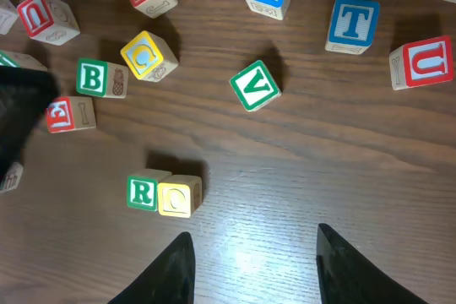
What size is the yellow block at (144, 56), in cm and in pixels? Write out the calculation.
Actual size ≈ 3.0 cm
Edge pixels: (131, 39), (154, 68)
Size in pixels = √((154 - 131)² + (68 - 39)²) = 37 px
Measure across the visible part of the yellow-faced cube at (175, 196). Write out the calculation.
Actual size ≈ 3.8 cm
Edge pixels: (158, 196), (201, 196)
Size in pixels = 201 - 158 = 43 px
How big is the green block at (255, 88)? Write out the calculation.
Actual size ≈ 3.1 cm
Edge pixels: (244, 69), (265, 104)
Size in pixels = √((265 - 244)² + (104 - 69)²) = 41 px
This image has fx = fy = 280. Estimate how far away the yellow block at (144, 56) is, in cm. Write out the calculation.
Depth = focal length × actual size / size in pixels = 280 × 3.0 / 37 = 22.7 cm
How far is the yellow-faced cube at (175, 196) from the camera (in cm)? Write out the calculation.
Depth = focal length × actual size / size in pixels = 280 × 3.8 / 43 = 24.7 cm
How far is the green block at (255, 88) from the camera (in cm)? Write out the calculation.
Depth = focal length × actual size / size in pixels = 280 × 3.1 / 41 = 21.2 cm
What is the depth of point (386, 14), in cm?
21.3
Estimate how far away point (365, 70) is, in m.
0.22
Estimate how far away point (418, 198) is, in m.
0.23
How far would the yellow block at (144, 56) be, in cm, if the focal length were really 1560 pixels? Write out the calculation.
Depth = focal length × actual size / size in pixels = 1560 × 3.0 / 37 = 126.5 cm
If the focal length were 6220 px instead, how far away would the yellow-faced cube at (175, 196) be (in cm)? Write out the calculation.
Depth = focal length × actual size / size in pixels = 6220 × 3.8 / 43 = 549.7 cm
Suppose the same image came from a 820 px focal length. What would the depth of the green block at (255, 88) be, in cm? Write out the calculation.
Depth = focal length × actual size / size in pixels = 820 × 3.1 / 41 = 62.0 cm
